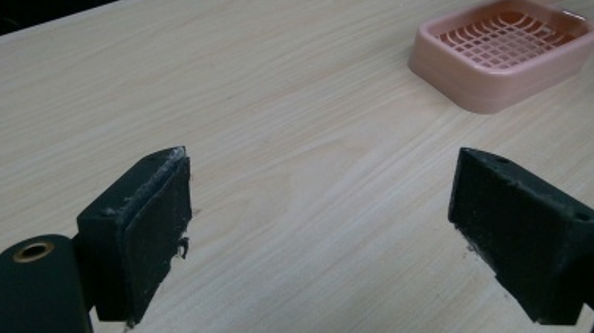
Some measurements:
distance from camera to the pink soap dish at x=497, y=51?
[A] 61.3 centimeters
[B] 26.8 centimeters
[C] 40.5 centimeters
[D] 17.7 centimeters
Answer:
B
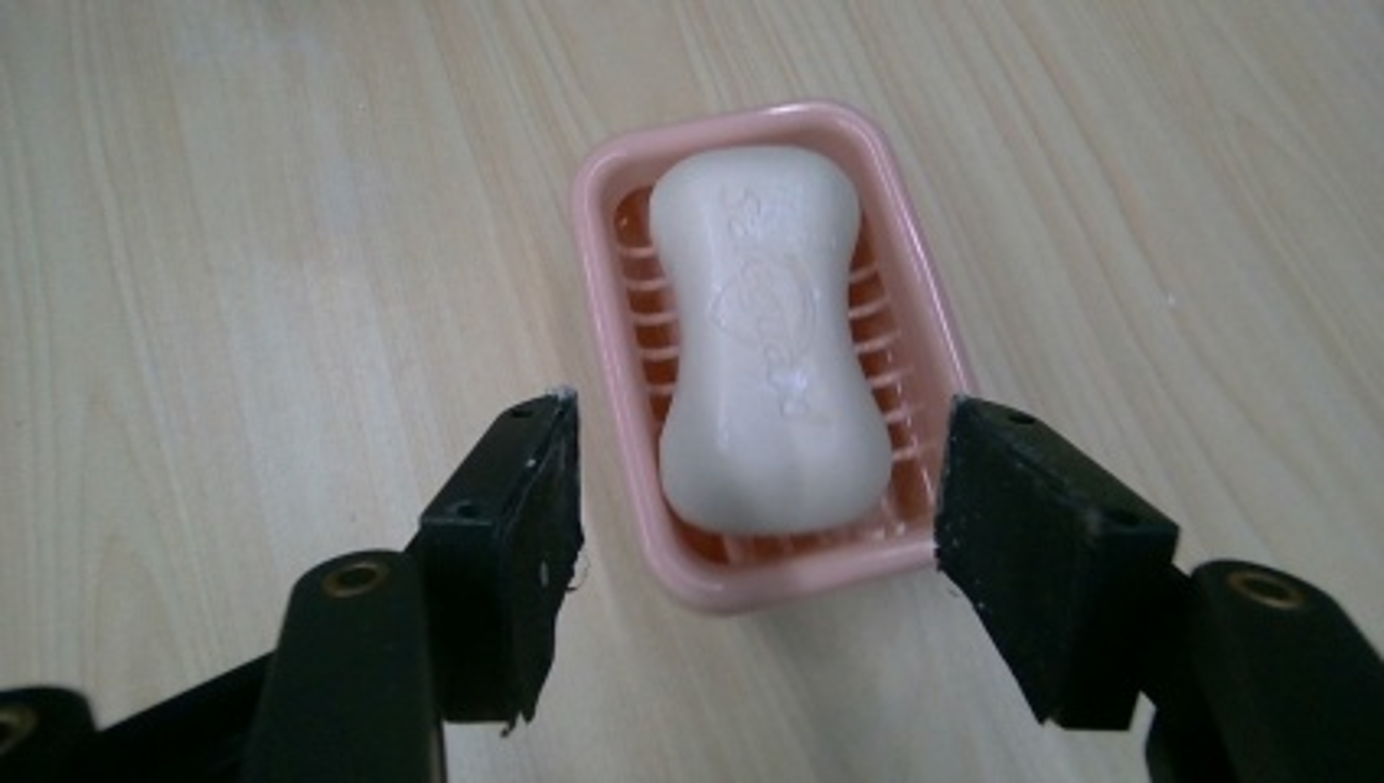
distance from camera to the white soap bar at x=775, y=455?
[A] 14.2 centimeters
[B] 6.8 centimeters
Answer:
A
